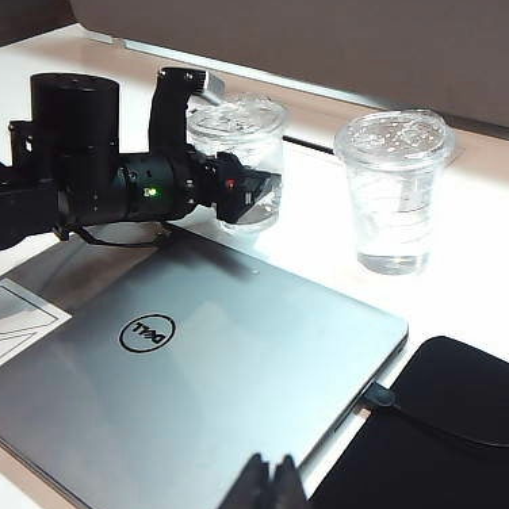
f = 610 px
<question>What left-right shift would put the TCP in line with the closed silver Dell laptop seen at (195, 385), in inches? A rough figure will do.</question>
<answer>4 left</answer>
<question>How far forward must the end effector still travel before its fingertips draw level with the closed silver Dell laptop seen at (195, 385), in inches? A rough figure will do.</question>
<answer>9</answer>
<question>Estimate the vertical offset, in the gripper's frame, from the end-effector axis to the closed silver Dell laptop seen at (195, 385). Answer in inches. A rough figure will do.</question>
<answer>9 down</answer>
